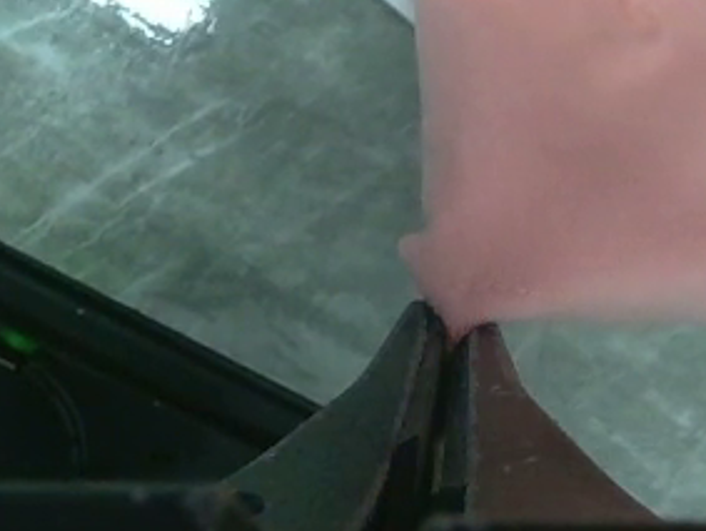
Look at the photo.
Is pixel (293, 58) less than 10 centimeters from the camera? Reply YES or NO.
NO.
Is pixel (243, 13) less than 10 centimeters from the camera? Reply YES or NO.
NO.
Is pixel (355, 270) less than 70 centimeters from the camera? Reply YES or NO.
YES.
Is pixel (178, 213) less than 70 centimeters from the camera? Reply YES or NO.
YES.
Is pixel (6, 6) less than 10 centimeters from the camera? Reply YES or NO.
NO.
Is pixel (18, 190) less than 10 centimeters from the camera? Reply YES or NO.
NO.
